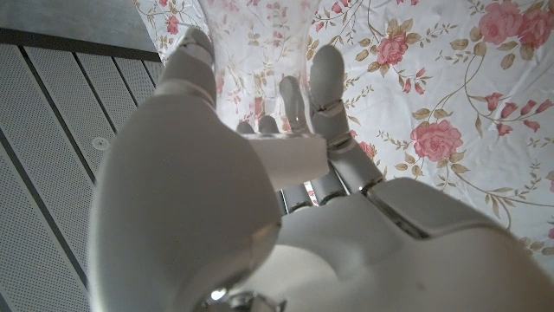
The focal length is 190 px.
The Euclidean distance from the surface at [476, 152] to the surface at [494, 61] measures 6.0 inches.
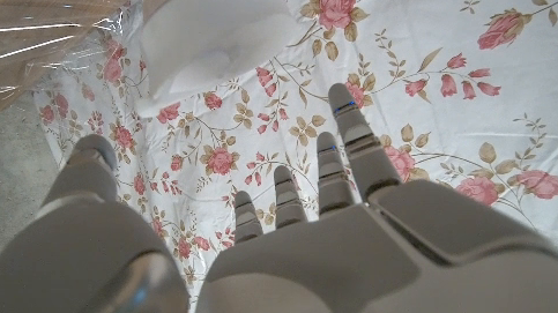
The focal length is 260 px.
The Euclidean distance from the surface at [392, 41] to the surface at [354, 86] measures 2.9 inches.
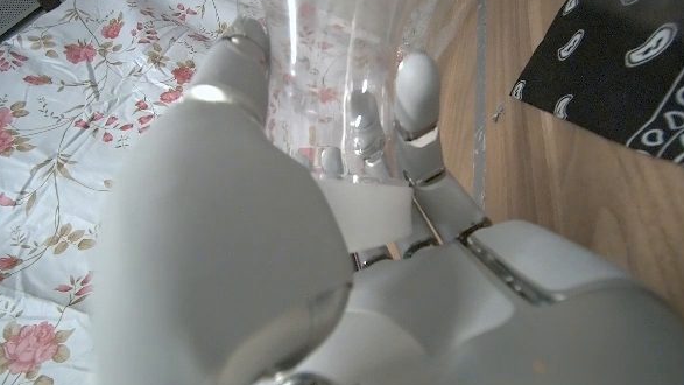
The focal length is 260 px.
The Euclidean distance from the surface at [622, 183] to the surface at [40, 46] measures 36.7 inches.
